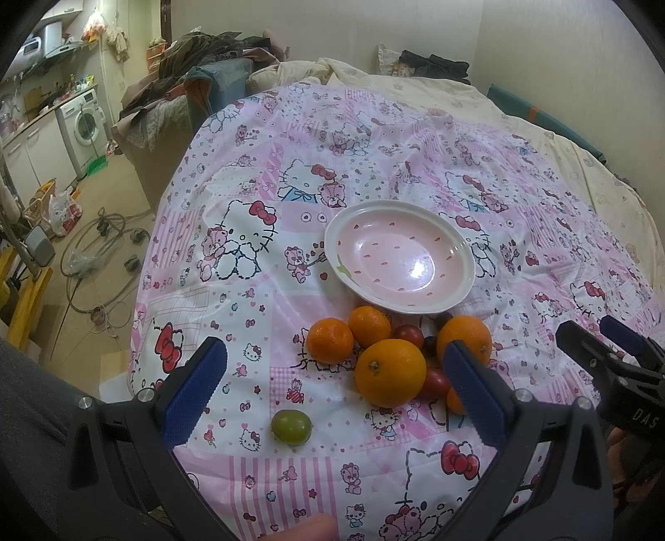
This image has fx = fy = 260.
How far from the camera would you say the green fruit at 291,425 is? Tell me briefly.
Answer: It's roughly 16 centimetres from the lens.
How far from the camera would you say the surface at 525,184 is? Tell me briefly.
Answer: It's roughly 51 centimetres from the lens.
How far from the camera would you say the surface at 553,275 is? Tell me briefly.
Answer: It's roughly 33 centimetres from the lens.
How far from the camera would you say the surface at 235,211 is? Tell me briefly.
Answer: It's roughly 32 centimetres from the lens.
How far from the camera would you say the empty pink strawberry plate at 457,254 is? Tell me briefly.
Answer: It's roughly 33 centimetres from the lens.
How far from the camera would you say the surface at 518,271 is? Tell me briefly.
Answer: It's roughly 34 centimetres from the lens.
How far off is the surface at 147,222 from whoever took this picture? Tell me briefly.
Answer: I'd estimate 101 centimetres.
